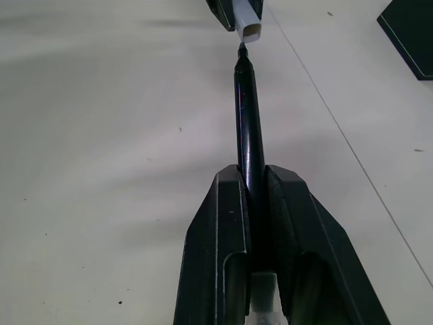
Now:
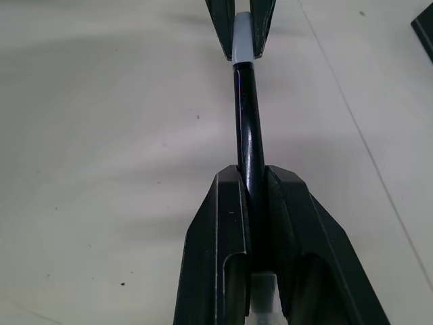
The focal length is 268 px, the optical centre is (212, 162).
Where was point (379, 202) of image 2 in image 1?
[367, 193]
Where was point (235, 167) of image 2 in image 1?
on the gripper
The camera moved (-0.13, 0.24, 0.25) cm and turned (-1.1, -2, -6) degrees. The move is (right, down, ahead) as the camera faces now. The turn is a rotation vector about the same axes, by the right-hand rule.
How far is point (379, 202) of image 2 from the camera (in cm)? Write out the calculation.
In image 1: (367, 193)
Lens distortion: small
With the camera's turn undone = (367, 193) rotated by (1.1, 2, 6) degrees = (375, 205)
Disparity in x = 375 - 379 = -4 px, too small to triangulate
Depth by eye ≈ 18.8 cm
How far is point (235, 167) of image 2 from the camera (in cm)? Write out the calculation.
In image 1: it moves with the camera, so can't triangulate
Depth by eye ≈ 9.2 cm
